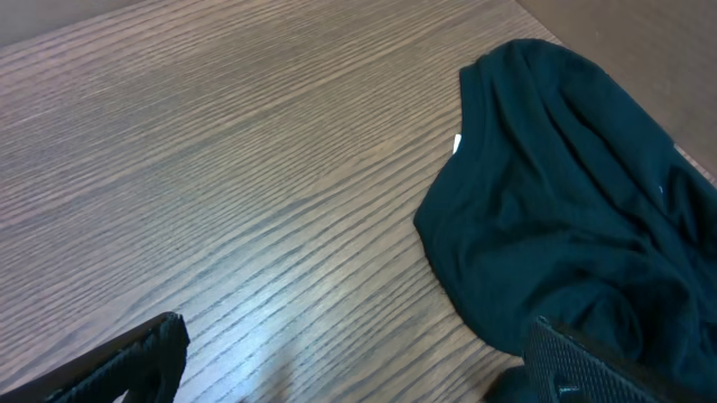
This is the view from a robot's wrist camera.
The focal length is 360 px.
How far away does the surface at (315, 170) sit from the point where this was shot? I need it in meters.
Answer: The camera is separated from the surface at (315, 170) by 0.293 metres.
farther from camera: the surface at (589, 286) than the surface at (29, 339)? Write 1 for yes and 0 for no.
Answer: 1
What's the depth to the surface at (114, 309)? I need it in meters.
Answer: Looking through the camera, the surface at (114, 309) is about 0.234 metres away.
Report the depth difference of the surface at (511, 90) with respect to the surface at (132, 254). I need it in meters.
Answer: The surface at (511, 90) sits deeper in the scene than the surface at (132, 254), by 0.089 metres.
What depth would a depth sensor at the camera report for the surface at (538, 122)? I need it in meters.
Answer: The surface at (538, 122) sits 0.317 metres from the camera.
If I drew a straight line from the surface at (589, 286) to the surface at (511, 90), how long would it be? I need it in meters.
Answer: The Euclidean distance from the surface at (589, 286) to the surface at (511, 90) measures 0.184 metres.
